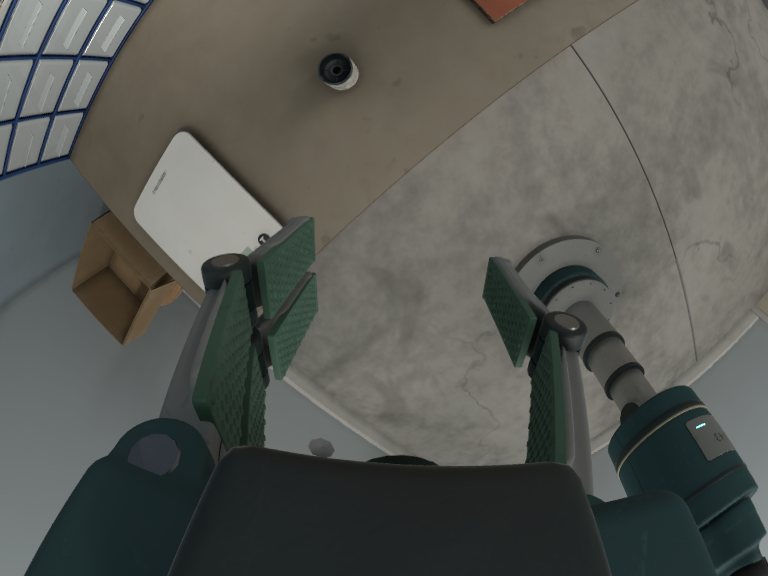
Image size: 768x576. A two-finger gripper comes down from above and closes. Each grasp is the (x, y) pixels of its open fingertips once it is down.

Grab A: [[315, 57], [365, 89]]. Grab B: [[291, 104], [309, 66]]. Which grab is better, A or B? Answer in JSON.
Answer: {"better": "A", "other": "misses"}

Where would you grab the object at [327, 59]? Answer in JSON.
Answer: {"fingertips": [[322, 90], [358, 54]]}

